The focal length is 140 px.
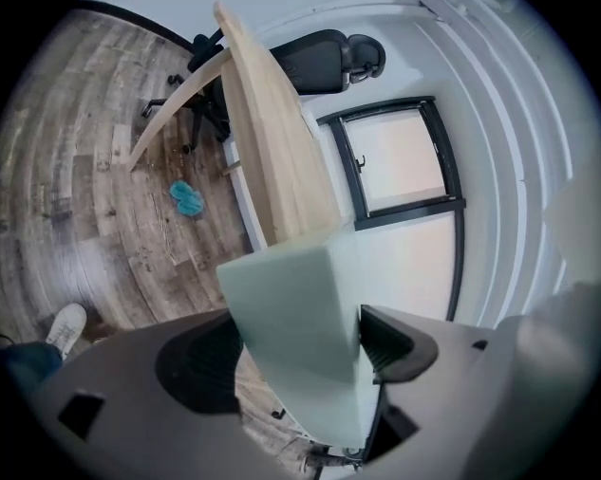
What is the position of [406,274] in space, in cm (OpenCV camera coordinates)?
(90.1, 29.7, 103.7)

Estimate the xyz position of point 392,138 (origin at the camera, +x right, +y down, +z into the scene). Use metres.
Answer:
(0.682, -0.752, 0.822)

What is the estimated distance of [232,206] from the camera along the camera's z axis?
96.2cm

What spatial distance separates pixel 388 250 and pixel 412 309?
0.687 meters

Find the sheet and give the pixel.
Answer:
(292, 310)

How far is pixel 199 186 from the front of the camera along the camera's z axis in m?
0.728

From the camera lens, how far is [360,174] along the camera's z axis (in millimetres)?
971

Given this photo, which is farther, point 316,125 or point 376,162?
point 376,162

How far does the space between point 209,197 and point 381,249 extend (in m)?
1.287

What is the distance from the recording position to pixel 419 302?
105.2cm

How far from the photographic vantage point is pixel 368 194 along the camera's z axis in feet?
3.268

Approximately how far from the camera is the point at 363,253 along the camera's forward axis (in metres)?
1.114

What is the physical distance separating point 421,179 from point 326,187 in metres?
0.930

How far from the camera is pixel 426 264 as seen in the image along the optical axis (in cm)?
96.2

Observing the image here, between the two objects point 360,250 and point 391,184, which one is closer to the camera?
point 391,184

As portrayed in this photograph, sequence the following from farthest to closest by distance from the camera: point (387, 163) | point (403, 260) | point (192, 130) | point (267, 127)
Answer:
point (403, 260) → point (387, 163) → point (192, 130) → point (267, 127)

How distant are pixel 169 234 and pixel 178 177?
1.039ft

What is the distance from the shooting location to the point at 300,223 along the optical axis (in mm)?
178
